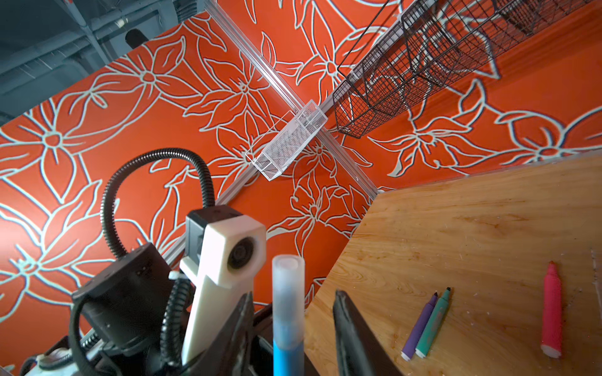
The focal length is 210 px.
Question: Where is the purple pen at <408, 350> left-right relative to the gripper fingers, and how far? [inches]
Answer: Right: 7.8 in

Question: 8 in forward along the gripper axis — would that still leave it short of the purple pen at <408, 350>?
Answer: No

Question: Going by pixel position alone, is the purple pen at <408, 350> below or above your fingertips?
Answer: Below

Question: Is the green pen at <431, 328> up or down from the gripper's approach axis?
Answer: Down

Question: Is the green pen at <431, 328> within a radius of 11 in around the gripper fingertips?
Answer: No

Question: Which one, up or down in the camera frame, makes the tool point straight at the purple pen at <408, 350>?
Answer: Down

